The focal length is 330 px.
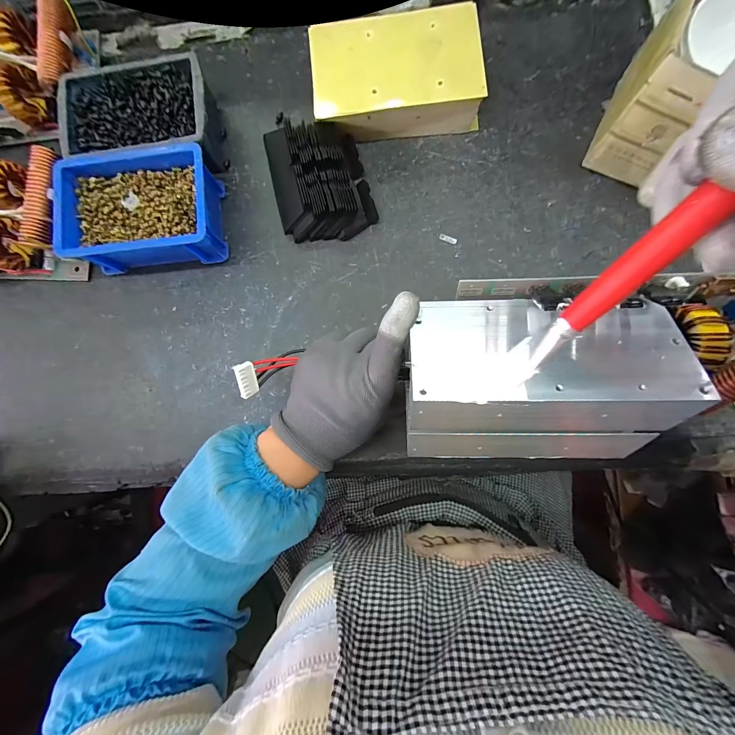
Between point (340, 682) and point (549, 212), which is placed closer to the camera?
point (340, 682)

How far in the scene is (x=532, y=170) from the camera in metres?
0.353

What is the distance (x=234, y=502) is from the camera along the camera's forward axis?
0.234 m

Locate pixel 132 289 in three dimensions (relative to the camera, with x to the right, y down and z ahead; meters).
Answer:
(-0.257, -0.086, 0.361)

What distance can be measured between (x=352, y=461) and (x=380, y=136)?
343 millimetres

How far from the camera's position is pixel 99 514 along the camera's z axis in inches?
31.35

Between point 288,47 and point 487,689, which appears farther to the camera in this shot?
point 288,47

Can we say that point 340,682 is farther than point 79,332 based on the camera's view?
No

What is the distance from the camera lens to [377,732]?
0.487 ft

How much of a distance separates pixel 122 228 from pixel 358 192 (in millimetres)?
246

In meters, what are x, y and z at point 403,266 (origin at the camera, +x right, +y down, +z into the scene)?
(0.038, -0.106, 0.347)

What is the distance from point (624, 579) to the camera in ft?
2.270

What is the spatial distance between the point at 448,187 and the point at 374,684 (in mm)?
409

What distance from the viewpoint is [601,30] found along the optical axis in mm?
368

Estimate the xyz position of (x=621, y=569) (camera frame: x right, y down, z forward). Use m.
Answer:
(0.537, 0.427, 0.697)

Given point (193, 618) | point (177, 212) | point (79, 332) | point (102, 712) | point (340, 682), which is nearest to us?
point (340, 682)

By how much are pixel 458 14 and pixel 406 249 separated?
230mm

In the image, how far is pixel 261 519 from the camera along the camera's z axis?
235mm

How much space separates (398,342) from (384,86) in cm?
28.1

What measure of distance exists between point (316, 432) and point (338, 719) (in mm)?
154

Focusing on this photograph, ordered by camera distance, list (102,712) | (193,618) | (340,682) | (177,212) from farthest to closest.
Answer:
(177,212) > (193,618) > (102,712) > (340,682)

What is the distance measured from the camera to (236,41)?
392 mm

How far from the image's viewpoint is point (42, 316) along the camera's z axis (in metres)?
0.361
